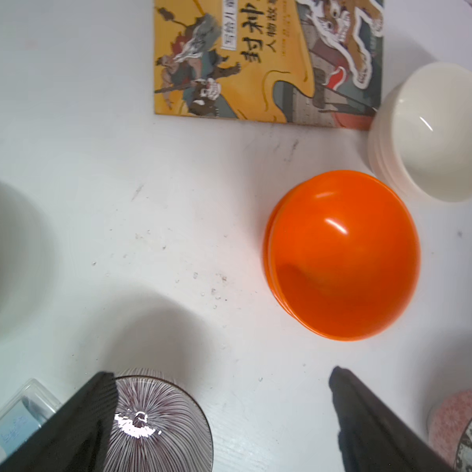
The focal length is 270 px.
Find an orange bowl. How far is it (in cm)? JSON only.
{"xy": [341, 238], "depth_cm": 23.7}
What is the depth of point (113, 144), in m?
0.234
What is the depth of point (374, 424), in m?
0.069
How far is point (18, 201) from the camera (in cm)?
22.0
